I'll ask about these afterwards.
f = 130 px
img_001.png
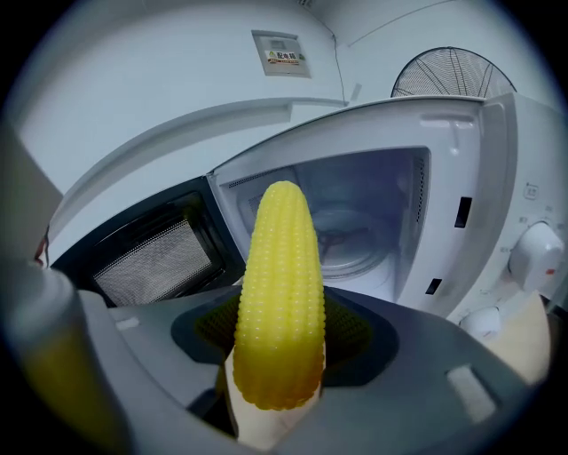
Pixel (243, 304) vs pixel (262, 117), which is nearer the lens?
Pixel (243, 304)

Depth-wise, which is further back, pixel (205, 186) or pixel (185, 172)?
Pixel (185, 172)

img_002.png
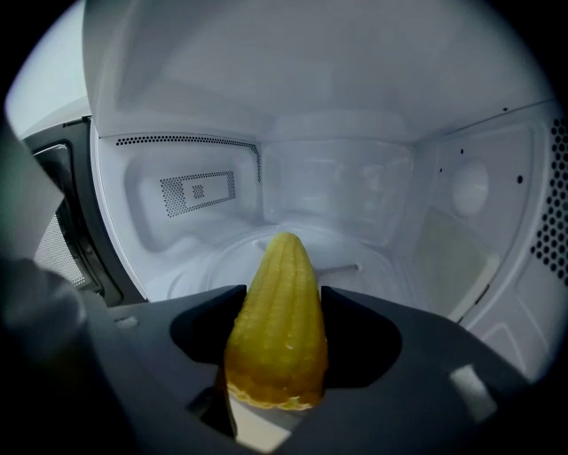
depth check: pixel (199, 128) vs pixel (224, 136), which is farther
Pixel (224, 136)

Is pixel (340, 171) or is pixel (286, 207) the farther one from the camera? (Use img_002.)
Pixel (286, 207)

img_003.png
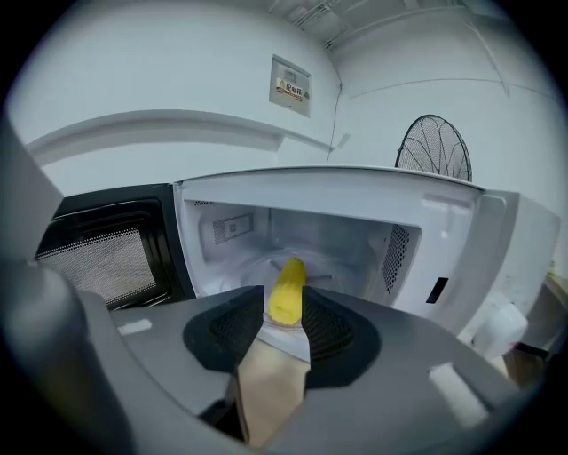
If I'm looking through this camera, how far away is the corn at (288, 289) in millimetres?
179 mm

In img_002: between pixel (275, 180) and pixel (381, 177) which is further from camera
Pixel (275, 180)

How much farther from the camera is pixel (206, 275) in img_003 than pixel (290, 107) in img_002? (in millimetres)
107 mm

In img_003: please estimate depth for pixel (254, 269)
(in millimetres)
315 mm

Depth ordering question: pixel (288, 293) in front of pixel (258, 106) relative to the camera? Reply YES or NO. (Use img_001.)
YES

